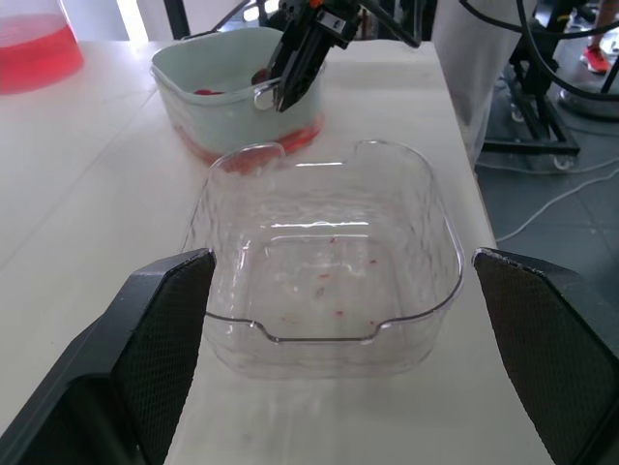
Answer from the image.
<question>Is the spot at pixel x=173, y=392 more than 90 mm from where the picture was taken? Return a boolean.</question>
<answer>False</answer>
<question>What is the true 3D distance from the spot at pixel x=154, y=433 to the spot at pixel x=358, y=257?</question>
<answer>234 mm.</answer>
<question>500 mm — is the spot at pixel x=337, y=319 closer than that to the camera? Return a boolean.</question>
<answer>True</answer>
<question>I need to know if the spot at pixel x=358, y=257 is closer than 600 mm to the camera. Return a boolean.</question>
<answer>True</answer>
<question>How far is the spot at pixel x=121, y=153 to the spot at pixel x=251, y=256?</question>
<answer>226 mm.</answer>
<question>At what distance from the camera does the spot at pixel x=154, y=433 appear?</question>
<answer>65 mm.</answer>
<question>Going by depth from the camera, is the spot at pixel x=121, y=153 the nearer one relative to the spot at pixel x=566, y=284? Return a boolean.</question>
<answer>False</answer>
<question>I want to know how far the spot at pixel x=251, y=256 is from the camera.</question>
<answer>295 mm.</answer>
